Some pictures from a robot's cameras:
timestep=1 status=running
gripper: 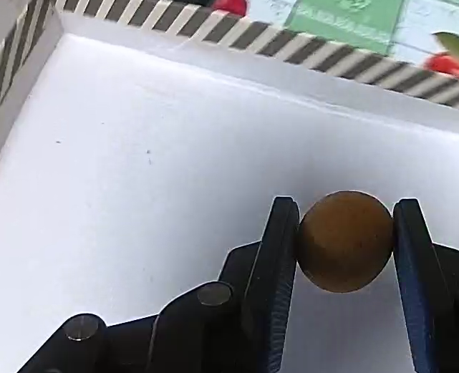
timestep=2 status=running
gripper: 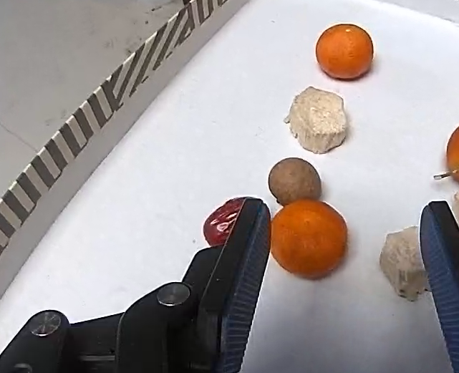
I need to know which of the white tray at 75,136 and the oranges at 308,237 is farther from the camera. the white tray
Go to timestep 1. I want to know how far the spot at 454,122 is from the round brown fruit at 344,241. approx. 4.4 inches
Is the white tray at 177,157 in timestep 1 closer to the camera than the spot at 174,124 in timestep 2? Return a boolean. true
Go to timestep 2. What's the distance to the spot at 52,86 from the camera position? approx. 63.7 inches
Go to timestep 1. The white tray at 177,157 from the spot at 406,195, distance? approx. 4.0 inches
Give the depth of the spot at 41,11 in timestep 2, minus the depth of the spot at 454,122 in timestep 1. 73.7 inches
